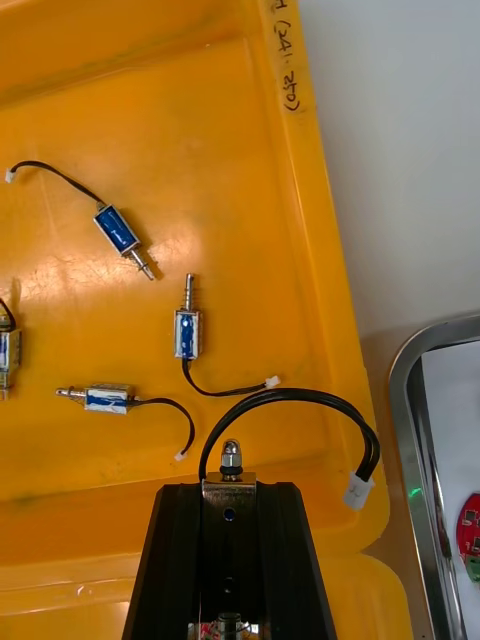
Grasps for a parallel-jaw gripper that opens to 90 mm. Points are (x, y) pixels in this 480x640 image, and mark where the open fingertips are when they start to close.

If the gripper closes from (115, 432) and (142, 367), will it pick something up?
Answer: Yes

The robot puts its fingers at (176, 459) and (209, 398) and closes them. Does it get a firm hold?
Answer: No

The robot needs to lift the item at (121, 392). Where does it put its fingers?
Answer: [[119, 426], [145, 373]]

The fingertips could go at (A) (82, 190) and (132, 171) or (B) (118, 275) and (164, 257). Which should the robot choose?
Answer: B

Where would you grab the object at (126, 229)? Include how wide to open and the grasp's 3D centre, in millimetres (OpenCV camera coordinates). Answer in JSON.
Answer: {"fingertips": [[106, 256], [150, 219]], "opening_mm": 38, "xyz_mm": [-66, -46, 252]}

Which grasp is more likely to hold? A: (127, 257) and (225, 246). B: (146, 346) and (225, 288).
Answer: B

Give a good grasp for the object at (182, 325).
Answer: [[160, 338], [220, 335]]

